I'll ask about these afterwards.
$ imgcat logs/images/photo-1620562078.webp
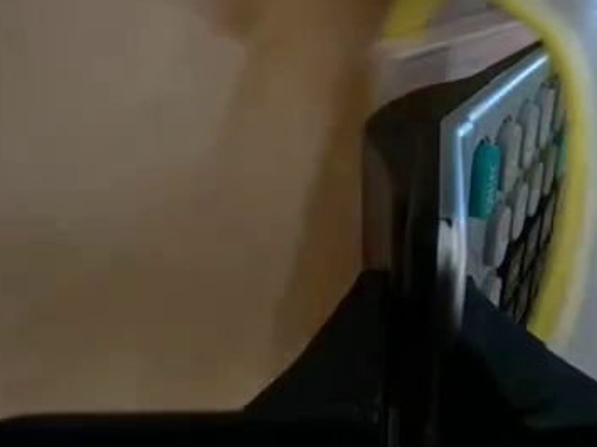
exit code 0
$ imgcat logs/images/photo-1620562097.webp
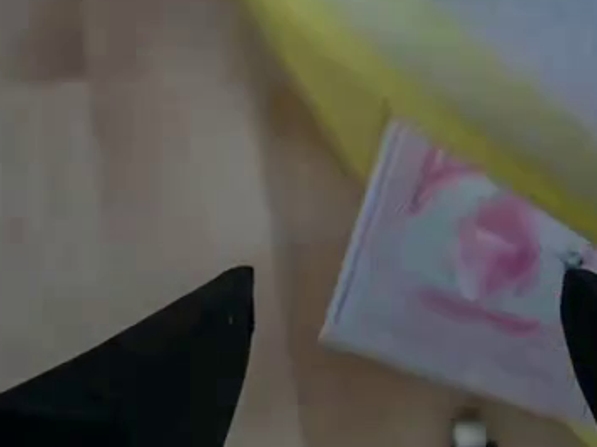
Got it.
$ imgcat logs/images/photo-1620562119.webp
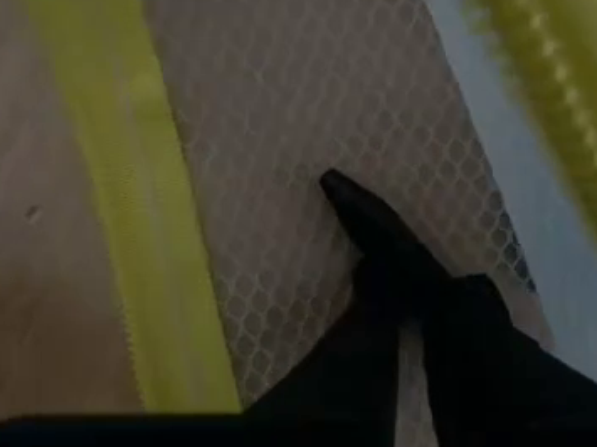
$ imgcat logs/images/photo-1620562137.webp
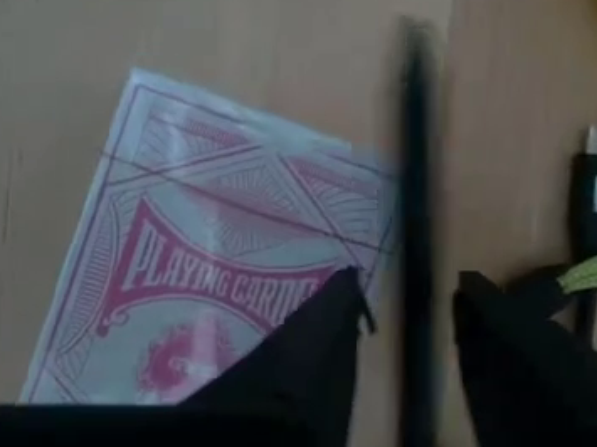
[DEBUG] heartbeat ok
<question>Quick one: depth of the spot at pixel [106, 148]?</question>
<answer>133 millimetres</answer>
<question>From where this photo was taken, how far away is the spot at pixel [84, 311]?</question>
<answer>136 millimetres</answer>
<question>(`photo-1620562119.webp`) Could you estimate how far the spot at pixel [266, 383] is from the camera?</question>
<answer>100 millimetres</answer>
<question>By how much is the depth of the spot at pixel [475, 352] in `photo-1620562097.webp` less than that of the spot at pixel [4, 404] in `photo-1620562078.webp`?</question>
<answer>36 millimetres</answer>
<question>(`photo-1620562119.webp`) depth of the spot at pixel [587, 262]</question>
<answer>103 millimetres</answer>
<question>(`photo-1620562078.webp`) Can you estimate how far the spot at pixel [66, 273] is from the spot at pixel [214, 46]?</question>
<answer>98 millimetres</answer>
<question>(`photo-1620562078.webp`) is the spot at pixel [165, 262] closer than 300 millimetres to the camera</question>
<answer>Yes</answer>
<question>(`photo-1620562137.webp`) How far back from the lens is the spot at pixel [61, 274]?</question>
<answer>135 millimetres</answer>
